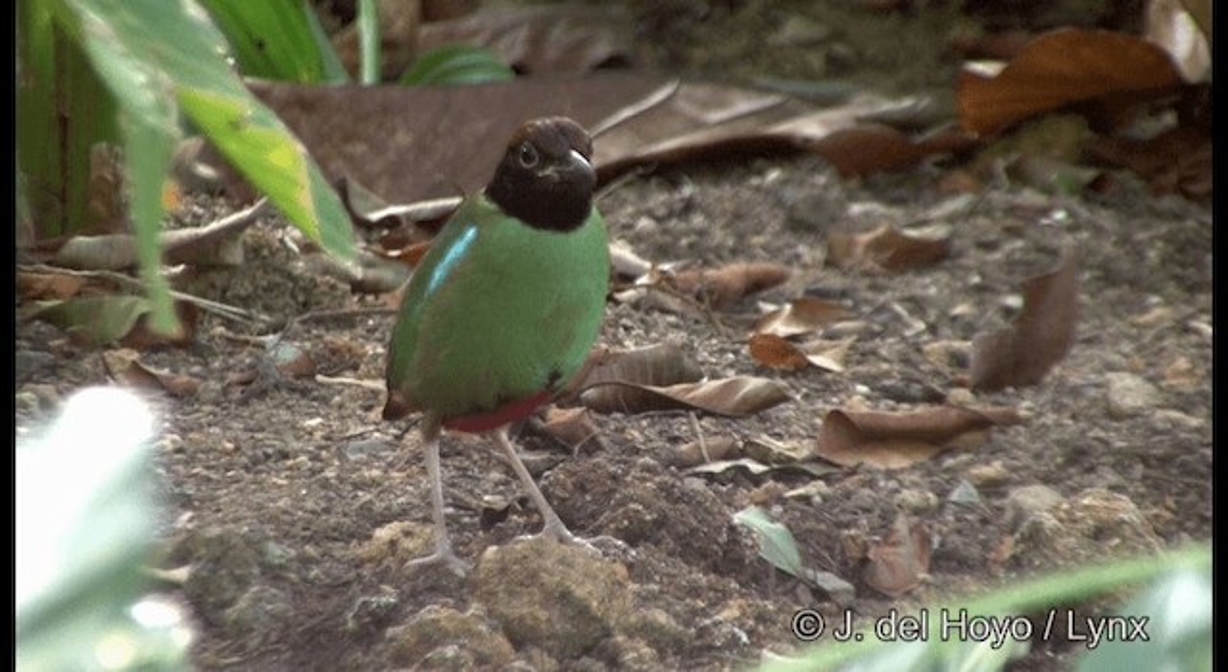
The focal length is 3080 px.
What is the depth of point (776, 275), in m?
1.512
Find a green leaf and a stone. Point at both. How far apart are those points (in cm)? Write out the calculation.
Green leaf: at (271, 162), depth ≈ 95.3 cm
Stone: at (551, 596), depth ≈ 104.7 cm
Difference in the image plane ≈ 16.6 cm
Depth difference = 104.7 − 95.3 = 9.4 cm
Distance = √(difference in the image plane² + depth difference²) = √(16.6² + 9.4²) = 19.1 cm
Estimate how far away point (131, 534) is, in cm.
80.8
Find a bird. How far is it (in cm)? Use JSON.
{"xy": [501, 306], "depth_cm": 109.6}
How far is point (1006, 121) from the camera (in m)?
1.794
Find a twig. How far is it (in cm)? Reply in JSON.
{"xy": [173, 292], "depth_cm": 120.7}
